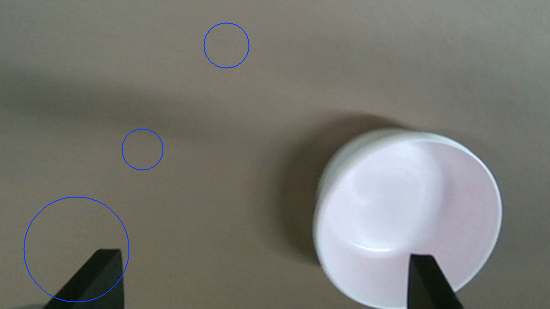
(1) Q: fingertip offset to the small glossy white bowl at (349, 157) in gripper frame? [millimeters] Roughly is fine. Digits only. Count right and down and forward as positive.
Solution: [43, -13, 140]
